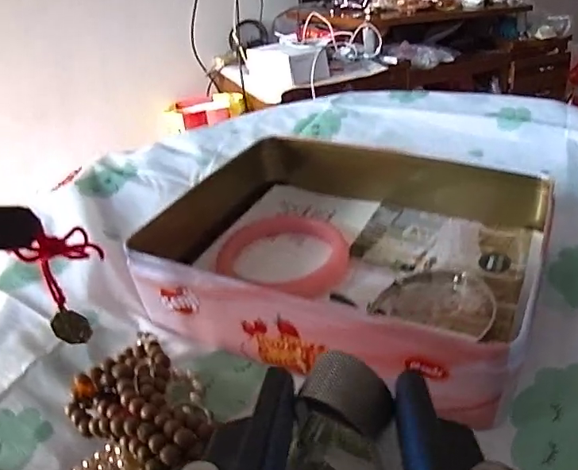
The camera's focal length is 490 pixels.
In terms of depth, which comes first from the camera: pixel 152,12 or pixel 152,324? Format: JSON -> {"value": "pixel 152,324"}
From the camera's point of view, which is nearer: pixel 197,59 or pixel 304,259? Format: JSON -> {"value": "pixel 304,259"}
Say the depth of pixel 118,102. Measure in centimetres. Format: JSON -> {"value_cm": 151}
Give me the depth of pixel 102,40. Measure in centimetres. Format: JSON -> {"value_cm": 139}
